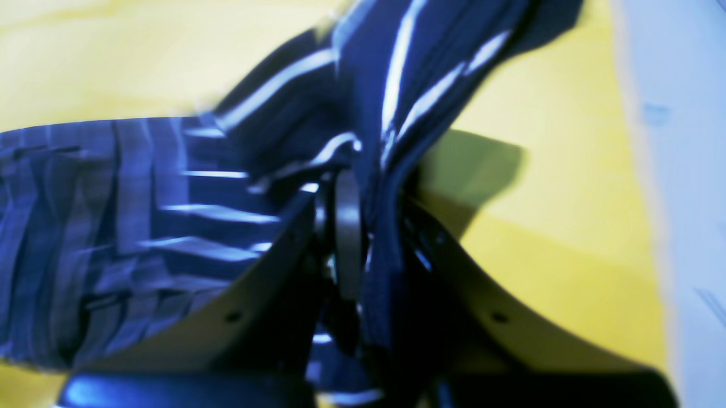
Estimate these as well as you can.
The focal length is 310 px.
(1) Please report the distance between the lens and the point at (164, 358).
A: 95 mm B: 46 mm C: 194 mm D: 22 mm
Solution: B
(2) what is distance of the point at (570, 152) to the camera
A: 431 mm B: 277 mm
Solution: B
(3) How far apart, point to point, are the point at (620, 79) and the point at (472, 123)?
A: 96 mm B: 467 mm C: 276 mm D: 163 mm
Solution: D
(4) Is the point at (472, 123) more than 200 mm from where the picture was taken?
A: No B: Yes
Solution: B
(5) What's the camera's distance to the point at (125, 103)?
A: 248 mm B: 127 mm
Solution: A
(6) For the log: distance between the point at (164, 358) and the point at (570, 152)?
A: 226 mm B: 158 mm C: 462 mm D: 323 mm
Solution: D
